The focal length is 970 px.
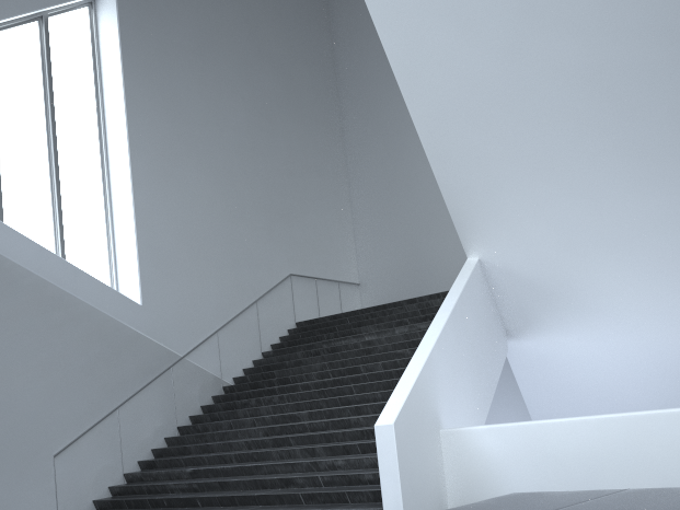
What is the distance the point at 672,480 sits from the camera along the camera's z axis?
32.1 feet

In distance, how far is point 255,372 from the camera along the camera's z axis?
63.9 ft

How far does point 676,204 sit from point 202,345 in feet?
31.7

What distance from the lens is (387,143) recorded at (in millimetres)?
24501

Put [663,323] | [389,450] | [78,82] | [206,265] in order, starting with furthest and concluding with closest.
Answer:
1. [206,265]
2. [78,82]
3. [663,323]
4. [389,450]

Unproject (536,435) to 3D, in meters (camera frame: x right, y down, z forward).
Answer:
(2.25, 2.06, 10.96)

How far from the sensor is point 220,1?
2141 cm

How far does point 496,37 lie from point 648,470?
539 centimetres

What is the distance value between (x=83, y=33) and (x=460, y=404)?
10.1 meters

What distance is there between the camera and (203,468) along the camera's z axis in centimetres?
1466

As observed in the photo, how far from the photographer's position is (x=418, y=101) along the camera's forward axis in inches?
533

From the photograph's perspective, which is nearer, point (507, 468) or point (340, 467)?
point (507, 468)

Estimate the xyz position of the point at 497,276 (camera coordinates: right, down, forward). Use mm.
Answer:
(2623, 355, 16033)

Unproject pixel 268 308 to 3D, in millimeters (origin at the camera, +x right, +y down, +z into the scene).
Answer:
(-1525, 1148, 20975)

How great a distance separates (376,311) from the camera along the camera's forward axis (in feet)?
66.2

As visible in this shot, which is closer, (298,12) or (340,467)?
(340,467)

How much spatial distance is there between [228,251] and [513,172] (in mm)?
7966

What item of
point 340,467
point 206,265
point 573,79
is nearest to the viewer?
point 573,79

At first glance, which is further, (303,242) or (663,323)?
(303,242)

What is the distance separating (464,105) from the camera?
13099 millimetres

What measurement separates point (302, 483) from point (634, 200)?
18.9ft

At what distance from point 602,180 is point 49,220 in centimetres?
919

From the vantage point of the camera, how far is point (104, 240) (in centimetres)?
1771
